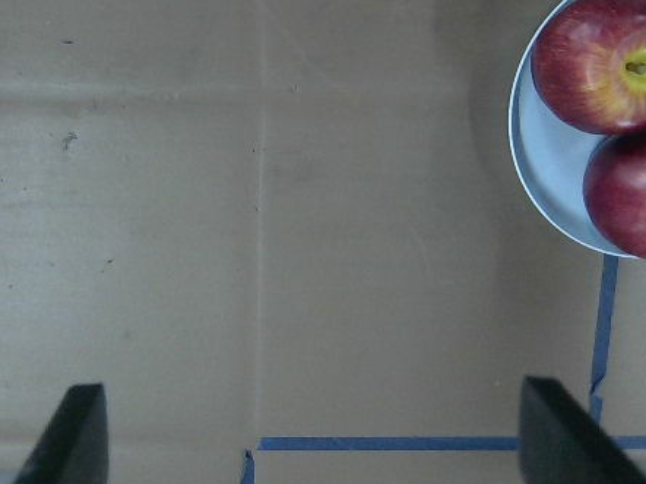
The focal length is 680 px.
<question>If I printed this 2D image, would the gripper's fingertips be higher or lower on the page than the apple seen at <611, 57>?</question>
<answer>The gripper's fingertips are lower in the 2D image.</answer>
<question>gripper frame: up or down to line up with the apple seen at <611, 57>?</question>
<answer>Shift up.</answer>
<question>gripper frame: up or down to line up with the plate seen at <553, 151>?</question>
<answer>It's up.</answer>
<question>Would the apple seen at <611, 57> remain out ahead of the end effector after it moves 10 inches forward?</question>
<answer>No</answer>
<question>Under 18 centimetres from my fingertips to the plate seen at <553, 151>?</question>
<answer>No</answer>
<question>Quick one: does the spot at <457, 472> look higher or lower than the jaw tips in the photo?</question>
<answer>In the photo, the spot at <457, 472> appears lower than the jaw tips.</answer>
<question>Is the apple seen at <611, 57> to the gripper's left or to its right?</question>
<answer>The apple seen at <611, 57>? right.</answer>
